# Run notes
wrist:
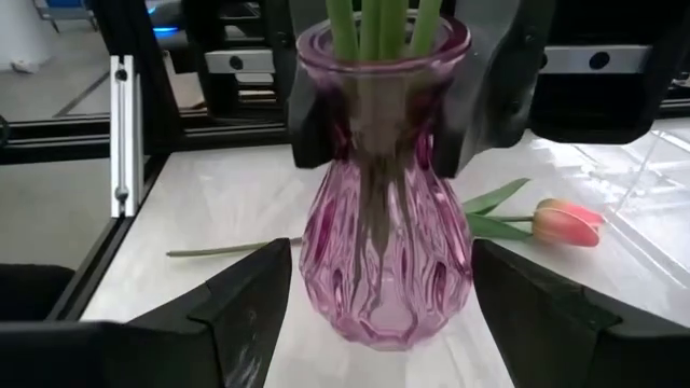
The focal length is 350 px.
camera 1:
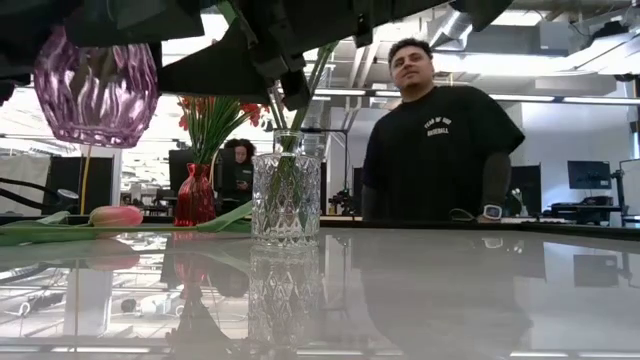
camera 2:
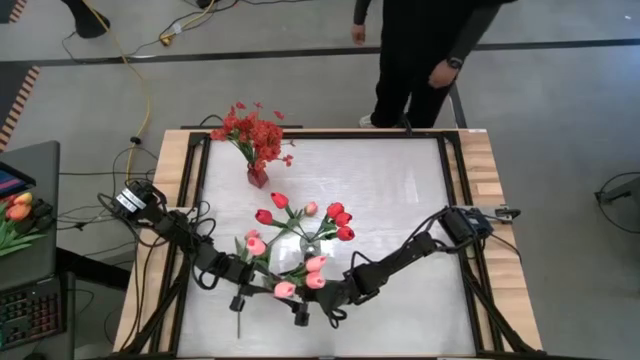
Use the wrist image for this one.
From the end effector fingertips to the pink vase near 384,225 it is 2.3 centimetres.
